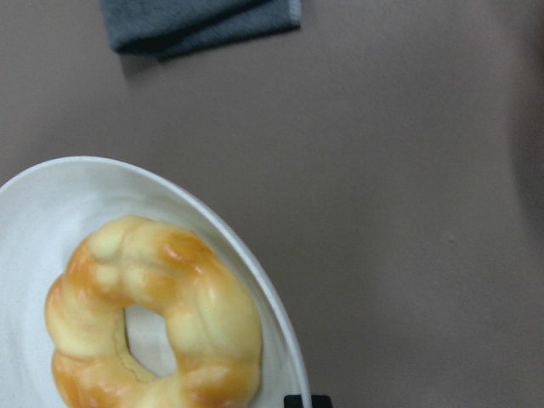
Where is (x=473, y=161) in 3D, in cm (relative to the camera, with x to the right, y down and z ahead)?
(10.9, -2.3, 21.4)

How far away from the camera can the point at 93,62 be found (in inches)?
9.35

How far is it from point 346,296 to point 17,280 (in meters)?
0.18

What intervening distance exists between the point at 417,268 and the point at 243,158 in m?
0.12

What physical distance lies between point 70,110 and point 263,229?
0.462 ft

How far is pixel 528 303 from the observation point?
0.715ft

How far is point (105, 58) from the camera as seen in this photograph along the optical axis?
0.24 metres

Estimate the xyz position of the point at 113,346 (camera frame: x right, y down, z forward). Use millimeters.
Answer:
(-79, 71, 194)

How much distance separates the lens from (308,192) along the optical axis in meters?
0.23

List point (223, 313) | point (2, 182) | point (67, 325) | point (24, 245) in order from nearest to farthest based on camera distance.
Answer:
point (223, 313) → point (67, 325) → point (24, 245) → point (2, 182)

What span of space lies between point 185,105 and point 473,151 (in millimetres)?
164

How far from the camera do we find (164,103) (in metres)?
0.23

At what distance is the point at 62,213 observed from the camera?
0.21 m

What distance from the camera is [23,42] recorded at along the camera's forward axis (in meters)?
0.24

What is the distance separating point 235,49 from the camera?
22.4 centimetres

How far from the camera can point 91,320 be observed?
0.19 metres

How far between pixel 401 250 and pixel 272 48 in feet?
0.45

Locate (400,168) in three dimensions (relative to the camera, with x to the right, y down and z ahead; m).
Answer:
(0.071, -0.019, 0.220)

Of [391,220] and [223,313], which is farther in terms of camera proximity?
[391,220]

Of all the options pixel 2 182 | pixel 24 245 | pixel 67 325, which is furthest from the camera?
pixel 2 182

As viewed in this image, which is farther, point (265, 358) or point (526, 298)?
point (526, 298)

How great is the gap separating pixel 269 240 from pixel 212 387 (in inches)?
3.55
